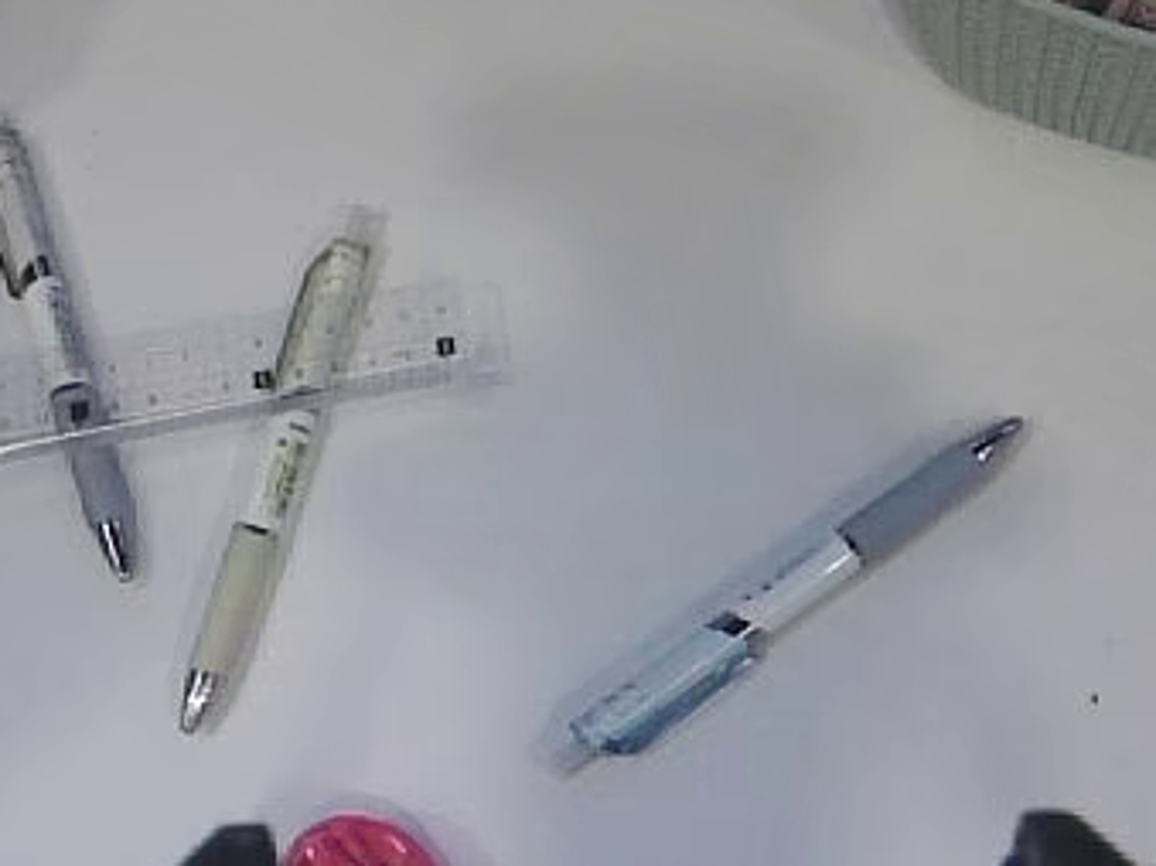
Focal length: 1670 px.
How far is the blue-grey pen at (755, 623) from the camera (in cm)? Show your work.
True span ≈ 14.2 cm
Endpoints: (571, 762), (1021, 424)
Apparent span = √((1021 − 571)² + (762 − 424)²) = 563 px
Distance = focal length × true span / apparent span = 1670 × 14.2 / 563 = 42.1 cm
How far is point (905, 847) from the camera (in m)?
0.408
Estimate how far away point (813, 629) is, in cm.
42.4
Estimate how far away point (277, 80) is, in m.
0.482
